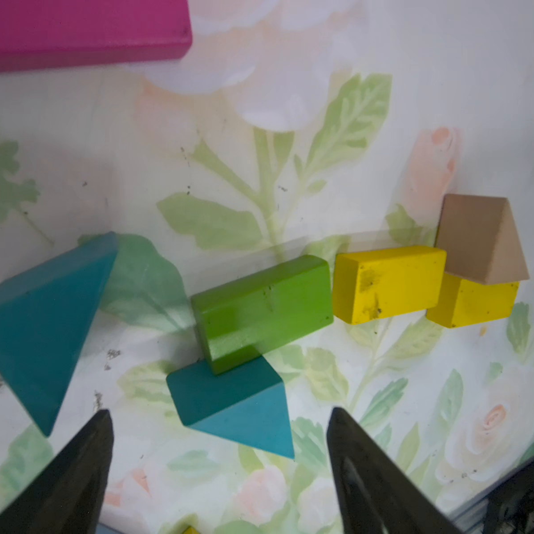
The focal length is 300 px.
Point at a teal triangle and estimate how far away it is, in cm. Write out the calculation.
Pixel: (232, 412)
Edge pixels: (179, 416), (287, 406)
Span in pixels = √((287 - 179)² + (416 - 406)²) = 108 px
Actual span ≈ 4.2 cm
Distance from the camera = focal length × actual span / span in pixels = 300 × 4.2 / 108 = 11.7 cm
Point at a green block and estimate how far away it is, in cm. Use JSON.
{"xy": [263, 310], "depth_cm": 12.3}
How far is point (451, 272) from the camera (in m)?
0.165
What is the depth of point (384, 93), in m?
0.138
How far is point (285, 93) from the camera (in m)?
0.121
